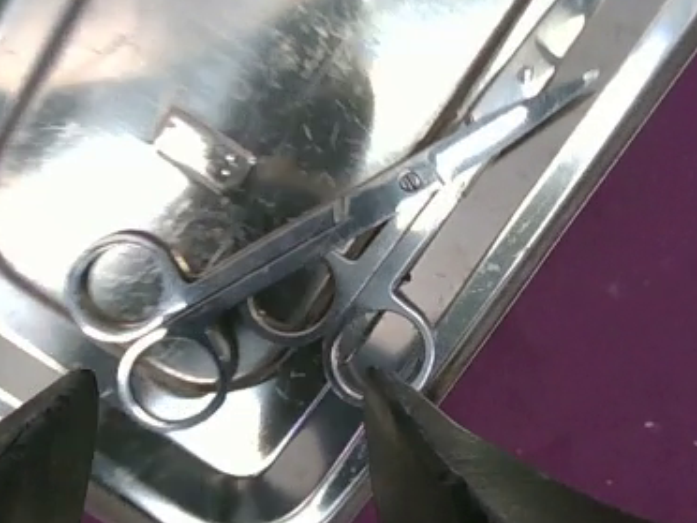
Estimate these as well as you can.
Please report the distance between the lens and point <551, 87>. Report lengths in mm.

Estimated at 180 millimeters.

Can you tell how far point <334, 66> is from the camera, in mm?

Roughly 177 millimeters from the viewpoint.

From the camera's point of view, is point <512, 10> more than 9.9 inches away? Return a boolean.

False

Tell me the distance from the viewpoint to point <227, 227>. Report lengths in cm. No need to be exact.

Estimated at 18 centimeters.

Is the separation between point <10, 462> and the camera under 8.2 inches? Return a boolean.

True

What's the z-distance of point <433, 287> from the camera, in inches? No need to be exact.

It's about 7 inches away.

